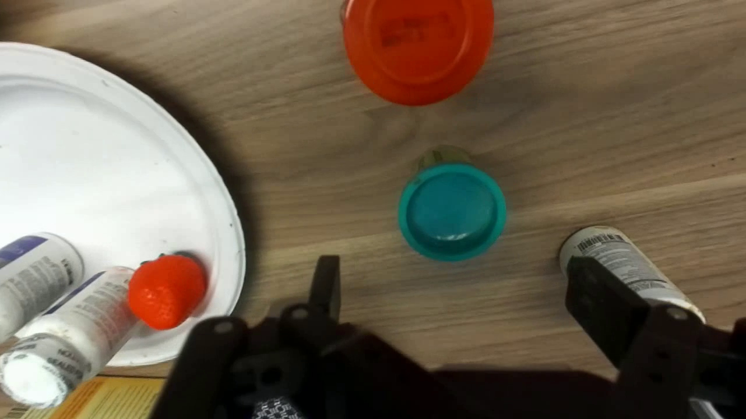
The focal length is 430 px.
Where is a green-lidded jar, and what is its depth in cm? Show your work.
Location: (453, 212)
Edge pixels: (405, 186), (497, 238)
Apparent span = sqrt((497 - 405)**2 + (238 - 186)**2) = 106 px
Actual span ~ 5.1 cm
Depth = focal length * actual span / apparent span = 430 * 5.1 / 106 = 20.7 cm
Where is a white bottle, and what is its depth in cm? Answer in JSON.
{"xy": [624, 262], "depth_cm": 21.7}
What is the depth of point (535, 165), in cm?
24.5
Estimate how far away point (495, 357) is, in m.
0.304
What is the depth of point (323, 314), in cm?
11.5
